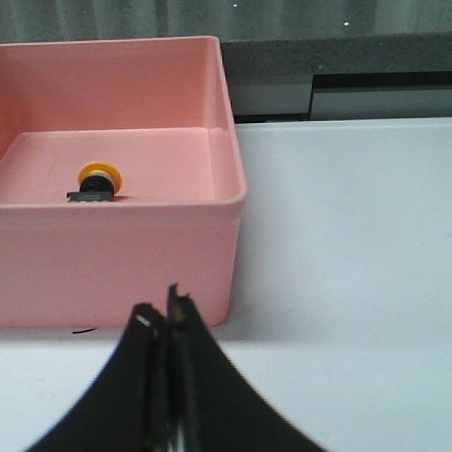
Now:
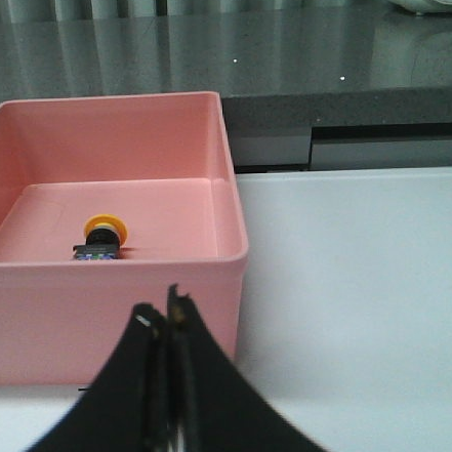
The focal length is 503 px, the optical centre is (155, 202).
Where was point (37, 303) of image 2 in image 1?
[29, 246]
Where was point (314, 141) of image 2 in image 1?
[314, 90]
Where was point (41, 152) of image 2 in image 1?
[33, 98]
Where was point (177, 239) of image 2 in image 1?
[173, 188]
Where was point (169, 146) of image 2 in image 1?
[166, 93]
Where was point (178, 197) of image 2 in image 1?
[175, 146]
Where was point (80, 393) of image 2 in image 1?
[74, 336]
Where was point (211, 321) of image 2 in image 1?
[207, 265]
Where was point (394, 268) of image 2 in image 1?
[391, 216]
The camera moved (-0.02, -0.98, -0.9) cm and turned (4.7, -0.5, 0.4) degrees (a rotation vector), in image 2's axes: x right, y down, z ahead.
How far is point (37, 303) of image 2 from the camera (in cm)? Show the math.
Same point in image 1: (29, 246)
Lens distortion: small
With the camera's turn undone = (29, 246) rotated by (-4.7, 0.5, -0.4) degrees = (33, 289)
Disparity in y = 289 - 303 = -14 px
Pixels from centre = 289 - 202 = 87 px
Depth = (focal length × move down - pixels from centre × move ahead) / disparity = (503 × (-0.98) - 87 × (-0.9)) / (-14) = (-492.94 - (-78.3)) / (-14) = -414.64 / (-14) = 29.6 cm
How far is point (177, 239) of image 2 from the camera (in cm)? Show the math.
Same point in image 1: (173, 188)
Lens distortion: small
With the camera's turn undone = (173, 188) rotated by (-4.7, 0.5, -0.4) degrees = (177, 229)
Disparity in y = 229 - 239 = -10 px
Pixels from centre = 229 - 202 = 27 px
Depth = (focal length × move down - pixels from centre × move ahead) / disparity = (503 × (-0.98) - 27 × (-0.9)) / (-10) = (-492.94 - (-24.3)) / (-10) = -468.64 / (-10) = 46.9 cm
